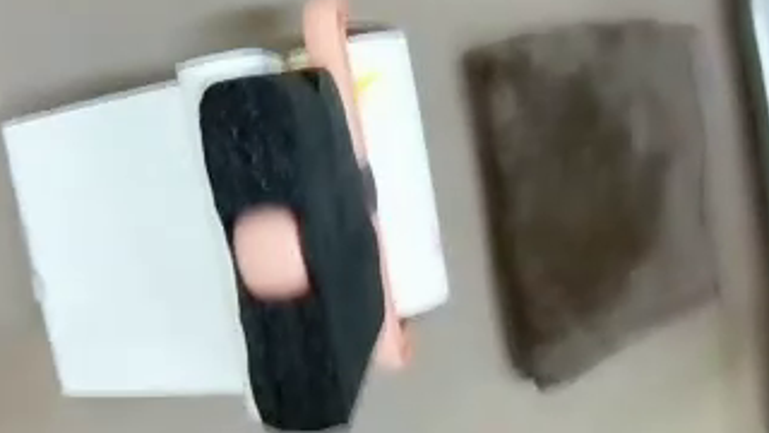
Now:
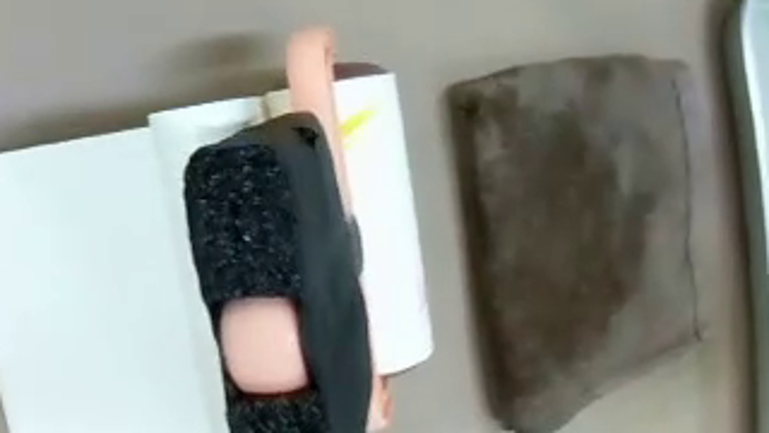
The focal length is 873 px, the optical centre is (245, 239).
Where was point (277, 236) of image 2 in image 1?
[280, 157]
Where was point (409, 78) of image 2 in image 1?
[424, 40]
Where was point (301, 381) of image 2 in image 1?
[304, 284]
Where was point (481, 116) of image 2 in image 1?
[496, 79]
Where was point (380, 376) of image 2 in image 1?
[398, 317]
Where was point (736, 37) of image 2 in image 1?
[747, 1]
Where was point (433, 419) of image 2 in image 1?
[457, 367]
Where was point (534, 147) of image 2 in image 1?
[548, 108]
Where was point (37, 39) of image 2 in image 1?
[78, 13]
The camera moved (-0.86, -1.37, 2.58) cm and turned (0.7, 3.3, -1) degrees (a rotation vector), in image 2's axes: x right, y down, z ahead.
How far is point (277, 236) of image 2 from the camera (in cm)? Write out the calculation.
Match in image 1: (280, 157)
Lens distortion: small
Without the rotation = (280, 157) rotated by (-0.7, -3.3, 1) degrees = (231, 168)
Parallax in y = 168 − 236 = -68 px
Pixels from centre = 168 − 239 = -71 px
Depth = (focal length × move down − pixels from centre × move ahead) / parallax = (873 × (-1.37) − (-71) × 2.58) / (-68) = (-1196.01 − (-183.18)) / (-68) = -1012.83 / (-68) = 14.9 cm
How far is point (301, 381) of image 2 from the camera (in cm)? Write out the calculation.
Match in image 1: (304, 284)
Lens distortion: small
Without the rotation = (304, 284) rotated by (-0.7, -3.3, 1) degrees = (253, 295)
Parallax in y = 295 − 381 = -86 px
Pixels from centre = 295 − 239 = 56 px
Depth = (focal length × move down − pixels from centre × move ahead) / parallax = (873 × (-1.37) − 56 × 2.58) / (-86) = (-1196.01 − 144.48) / (-86) = -1340.49 / (-86) = 15.6 cm
